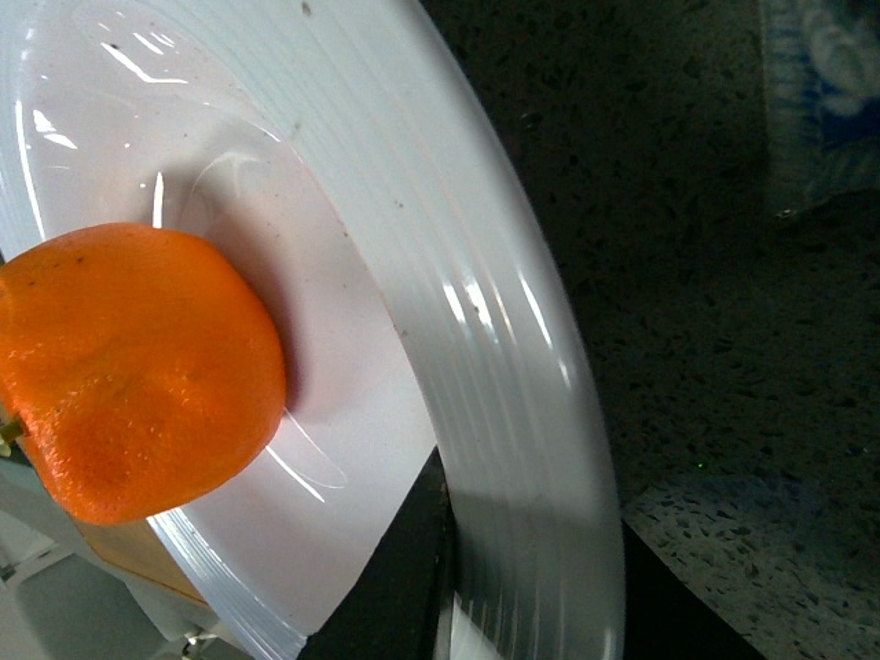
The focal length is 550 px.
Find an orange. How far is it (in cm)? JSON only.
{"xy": [139, 373], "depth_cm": 11.4}
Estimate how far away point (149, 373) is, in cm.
11.5
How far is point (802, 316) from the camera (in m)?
0.08
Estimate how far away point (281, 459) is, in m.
0.17
